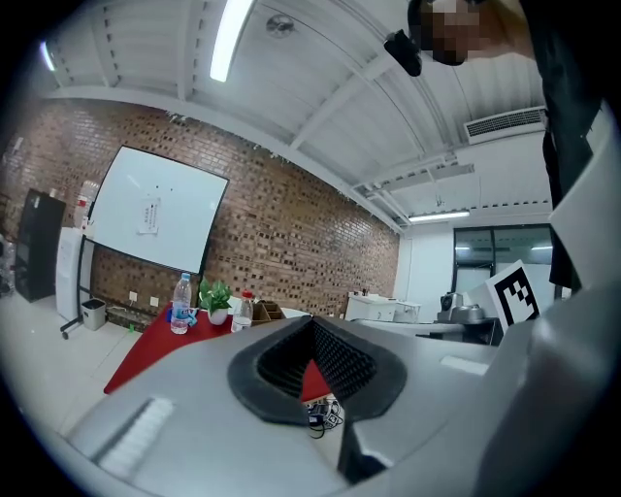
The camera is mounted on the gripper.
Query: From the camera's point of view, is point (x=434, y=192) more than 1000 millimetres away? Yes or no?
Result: Yes
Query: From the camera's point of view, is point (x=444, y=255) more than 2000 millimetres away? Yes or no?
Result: Yes
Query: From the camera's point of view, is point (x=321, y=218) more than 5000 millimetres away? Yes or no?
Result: No
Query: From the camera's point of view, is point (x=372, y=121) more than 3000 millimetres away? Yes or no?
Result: No
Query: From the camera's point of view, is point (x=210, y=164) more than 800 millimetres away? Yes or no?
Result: Yes
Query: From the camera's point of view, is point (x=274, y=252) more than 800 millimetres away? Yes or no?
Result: Yes
